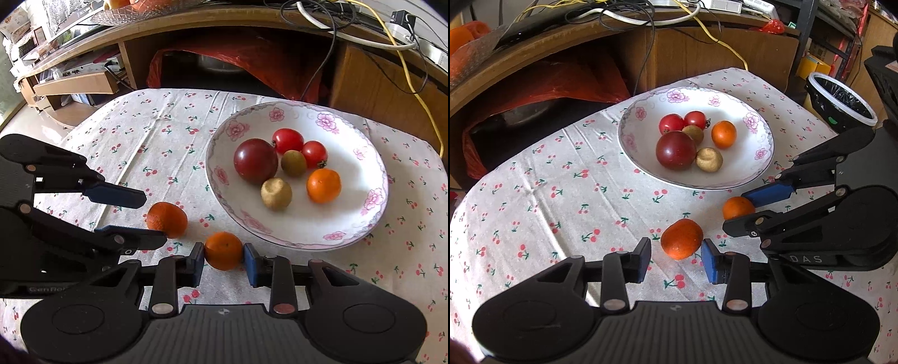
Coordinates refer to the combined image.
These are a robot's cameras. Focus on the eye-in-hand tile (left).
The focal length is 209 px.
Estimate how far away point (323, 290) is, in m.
0.063
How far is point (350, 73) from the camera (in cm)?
21.4
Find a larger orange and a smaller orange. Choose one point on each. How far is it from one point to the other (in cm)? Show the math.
Larger orange: pixel (167, 219), depth ≈ 16.2 cm
Smaller orange: pixel (223, 253), depth ≈ 13.4 cm
Offset in the image plane ≈ 4.9 cm
Depth offset = 16.2 - 13.4 = 2.8 cm
Distance = sqrt(offset in the image plane^2 + depth offset^2) = sqrt(4.9^2 + 2.8^2) = 5.6 cm
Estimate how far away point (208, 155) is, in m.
0.189
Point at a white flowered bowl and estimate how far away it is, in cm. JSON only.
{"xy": [361, 201], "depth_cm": 16.9}
